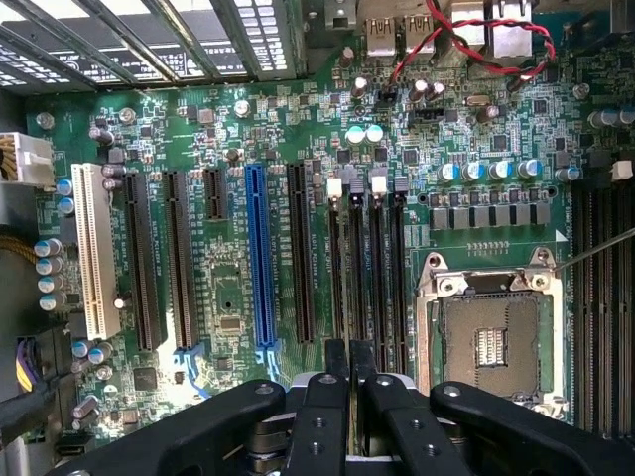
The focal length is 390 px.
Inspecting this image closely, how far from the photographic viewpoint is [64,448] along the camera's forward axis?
0.203 metres

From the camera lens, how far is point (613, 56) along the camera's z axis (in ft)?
0.645

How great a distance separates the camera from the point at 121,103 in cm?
19.8

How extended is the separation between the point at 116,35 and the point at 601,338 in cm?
26.2

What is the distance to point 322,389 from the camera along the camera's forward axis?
10.5cm

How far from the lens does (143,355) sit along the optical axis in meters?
0.207

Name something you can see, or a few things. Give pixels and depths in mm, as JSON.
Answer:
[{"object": "empty processor socket", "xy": [491, 342], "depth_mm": 204}, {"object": "ram", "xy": [346, 297], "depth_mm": 202}]

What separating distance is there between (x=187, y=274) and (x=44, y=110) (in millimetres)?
111

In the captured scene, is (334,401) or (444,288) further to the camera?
(444,288)

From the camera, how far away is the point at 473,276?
20.1 centimetres

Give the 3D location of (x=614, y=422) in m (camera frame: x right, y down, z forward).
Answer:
(0.160, 0.097, 0.207)

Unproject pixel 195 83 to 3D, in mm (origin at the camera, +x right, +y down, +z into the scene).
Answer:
(-61, -81, 197)

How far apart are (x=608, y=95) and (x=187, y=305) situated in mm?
240

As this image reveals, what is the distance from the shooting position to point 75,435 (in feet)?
0.679

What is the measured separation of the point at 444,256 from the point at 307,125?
0.098 meters

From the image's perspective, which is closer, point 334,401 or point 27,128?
point 334,401

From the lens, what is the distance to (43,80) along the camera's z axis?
18.2 centimetres

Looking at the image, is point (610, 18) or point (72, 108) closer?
point (610, 18)
